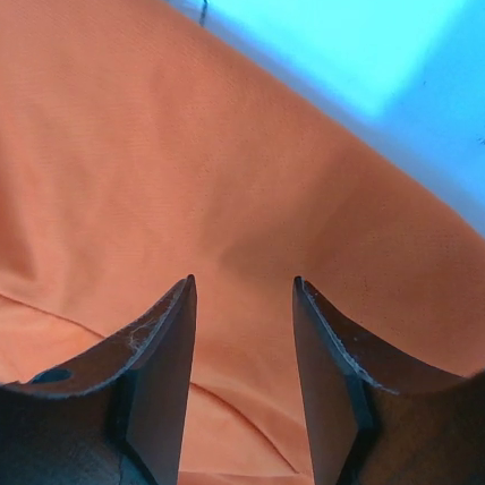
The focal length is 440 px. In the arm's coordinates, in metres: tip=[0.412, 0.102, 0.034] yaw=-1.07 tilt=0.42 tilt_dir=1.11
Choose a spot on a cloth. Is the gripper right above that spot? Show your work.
Cloth: at (90, 153)
Going straight down, the gripper lands at: (256, 257)
Gap right in the image ≈ -0.064 m
Gap up in the image ≈ 0.035 m
Image right, in the arm's axes = (cos(yaw), sin(yaw)) = (cos(-1.07), sin(-1.07)) = (0.480, -0.877)
Image up, in the arm's axes = (-sin(yaw), cos(yaw)) = (0.877, 0.480)
Move = gap right × image right + gap up × image up = -0.064 × (0.480, -0.877) + 0.035 × (0.877, 0.480) = (0.000, 0.073) m
New position = tip + move = (0.412, 0.102) + (0.000, 0.073) = (0.412, 0.175) m
Distance to move = √(0.000² + 0.073²) = 0.073 m
Lined up (within 0.02 m)? 0.073 ≥ 0.02, so no
